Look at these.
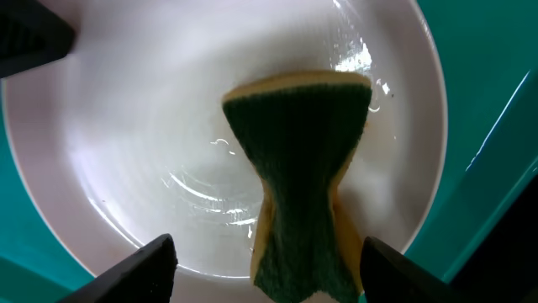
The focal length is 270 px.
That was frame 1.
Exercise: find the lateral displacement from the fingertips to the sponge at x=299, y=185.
1.2 centimeters right
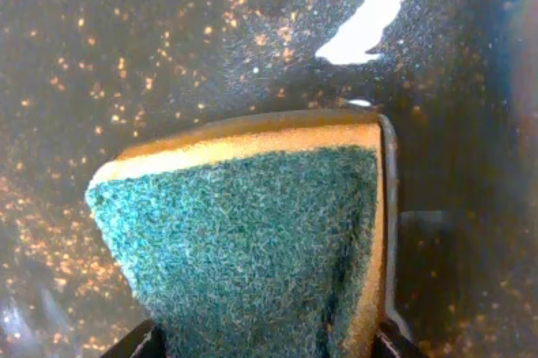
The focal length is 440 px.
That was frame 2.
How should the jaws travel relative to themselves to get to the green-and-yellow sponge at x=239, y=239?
0.4 centimeters left; 2.8 centimeters up; 0.2 centimeters back
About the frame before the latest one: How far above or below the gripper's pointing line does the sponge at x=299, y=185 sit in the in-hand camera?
1.7 centimeters up
